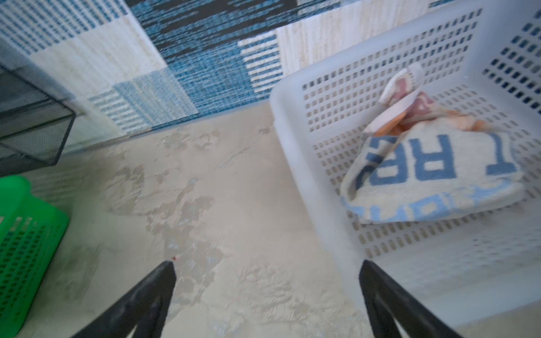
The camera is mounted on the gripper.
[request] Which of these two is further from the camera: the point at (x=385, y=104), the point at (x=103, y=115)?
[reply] It would be the point at (x=103, y=115).
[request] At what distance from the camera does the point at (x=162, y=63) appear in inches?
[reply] The point at (x=162, y=63) sits about 14.0 in away.
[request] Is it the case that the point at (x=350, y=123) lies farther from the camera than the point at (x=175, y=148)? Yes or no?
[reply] no
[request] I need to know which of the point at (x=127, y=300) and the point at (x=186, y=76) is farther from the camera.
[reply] The point at (x=186, y=76) is the more distant one.
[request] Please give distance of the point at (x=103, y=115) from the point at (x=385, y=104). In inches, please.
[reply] Estimated: 22.6 in.
